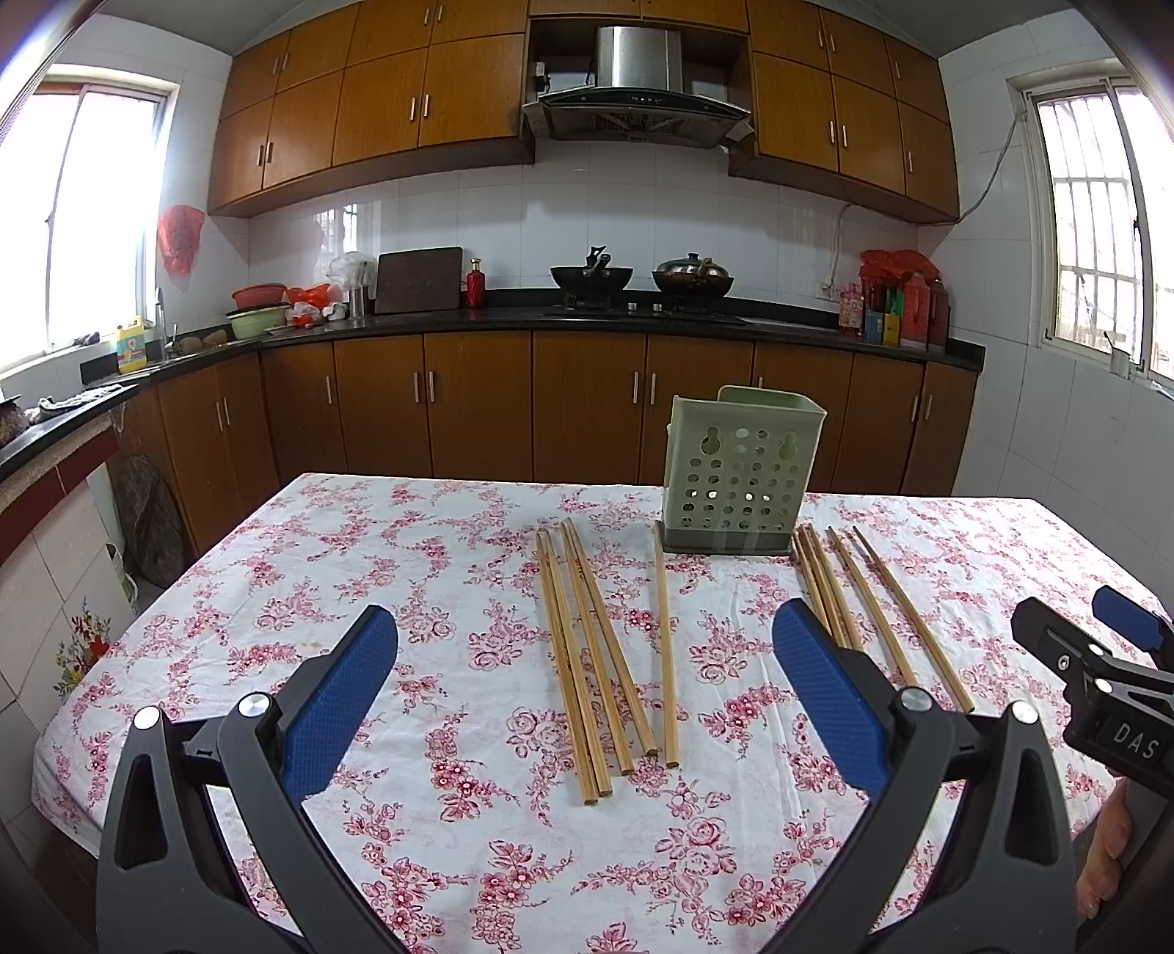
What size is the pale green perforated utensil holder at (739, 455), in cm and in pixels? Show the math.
True span ~ 15.3 cm
Opposite edges: (736, 554), (750, 387)
Span in pixels = sqrt((750 - 736)**2 + (554 - 387)**2) = 168 px
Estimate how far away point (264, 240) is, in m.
1.727
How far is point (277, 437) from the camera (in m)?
1.546
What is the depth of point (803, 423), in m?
0.341
